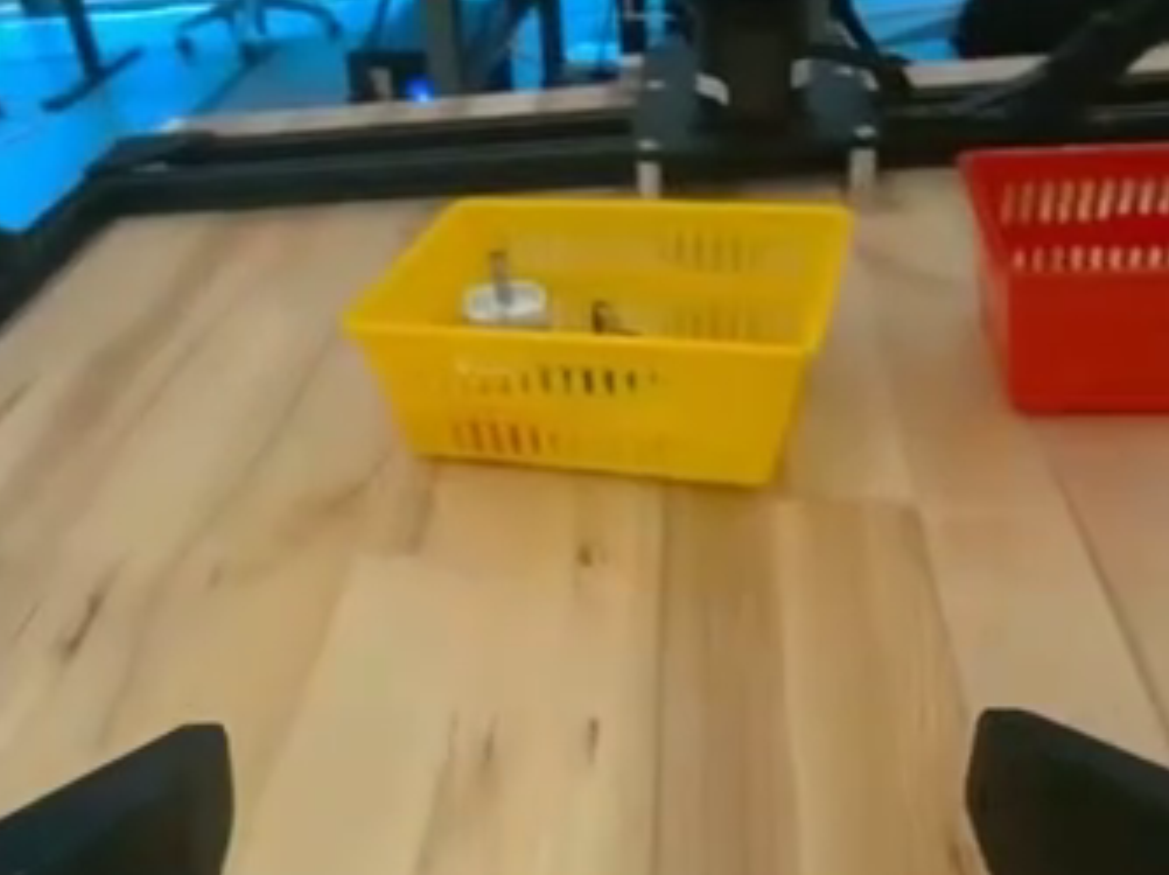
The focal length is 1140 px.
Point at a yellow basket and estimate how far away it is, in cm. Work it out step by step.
Pixel: (656, 393)
Edge pixels: (344, 319), (816, 347)
Span in the image = √((816 - 344)² + (347 - 319)²) = 473 px
True span ≈ 15.5 cm
Distance = focal length × true span / span in the image = 1140 × 15.5 / 473 = 37.4 cm
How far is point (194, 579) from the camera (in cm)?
36.5
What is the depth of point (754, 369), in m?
0.34
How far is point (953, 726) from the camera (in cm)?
28.1
